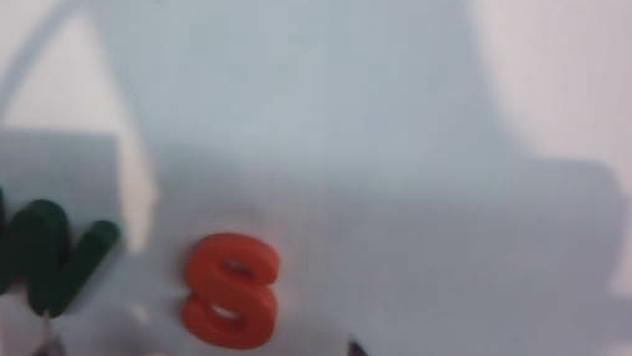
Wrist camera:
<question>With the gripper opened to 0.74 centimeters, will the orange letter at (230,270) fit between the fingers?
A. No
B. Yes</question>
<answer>A</answer>
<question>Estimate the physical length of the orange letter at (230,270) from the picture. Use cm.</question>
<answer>2.5 centimeters.</answer>
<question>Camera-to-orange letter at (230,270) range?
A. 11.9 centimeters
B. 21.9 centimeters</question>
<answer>A</answer>
